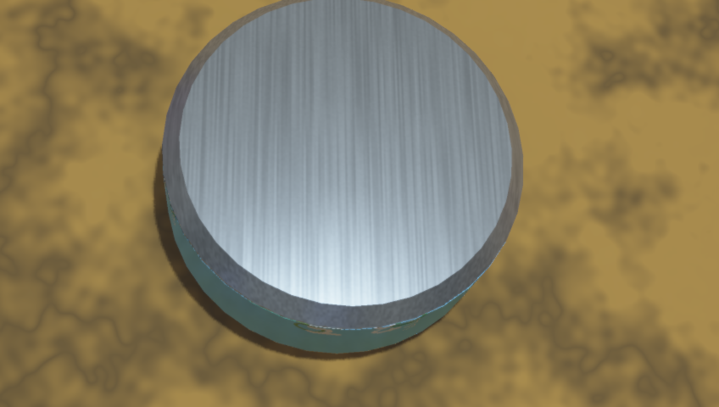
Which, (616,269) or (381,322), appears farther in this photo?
(616,269)

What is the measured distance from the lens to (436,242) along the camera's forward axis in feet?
0.722

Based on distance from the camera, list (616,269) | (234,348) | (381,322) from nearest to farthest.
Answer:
1. (381,322)
2. (234,348)
3. (616,269)

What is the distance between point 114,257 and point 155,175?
0.94 inches

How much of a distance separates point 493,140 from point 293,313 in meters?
0.062

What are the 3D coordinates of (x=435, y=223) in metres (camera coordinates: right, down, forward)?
(0.017, 0.004, 0.221)

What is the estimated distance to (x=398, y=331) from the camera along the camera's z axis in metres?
0.226

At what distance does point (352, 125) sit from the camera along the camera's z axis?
0.745ft

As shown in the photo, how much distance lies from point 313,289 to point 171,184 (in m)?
0.040

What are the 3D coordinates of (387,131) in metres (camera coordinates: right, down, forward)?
(0.006, -0.017, 0.228)

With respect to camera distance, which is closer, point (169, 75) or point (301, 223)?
point (301, 223)

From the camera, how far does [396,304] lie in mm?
214

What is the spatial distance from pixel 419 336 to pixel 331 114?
0.203ft

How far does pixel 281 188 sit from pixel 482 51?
0.293ft

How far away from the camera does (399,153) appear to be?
0.743 feet

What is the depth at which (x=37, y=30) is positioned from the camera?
264mm

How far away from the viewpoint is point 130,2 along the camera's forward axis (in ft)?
0.886

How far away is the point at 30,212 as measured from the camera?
24.6cm

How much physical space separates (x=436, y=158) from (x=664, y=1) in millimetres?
112

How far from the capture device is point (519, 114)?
0.274 m

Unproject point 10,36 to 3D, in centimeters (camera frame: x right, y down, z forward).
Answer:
(-9.3, -4.4, 26.2)

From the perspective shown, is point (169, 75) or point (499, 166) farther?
point (169, 75)

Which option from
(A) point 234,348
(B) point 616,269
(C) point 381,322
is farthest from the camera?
(B) point 616,269
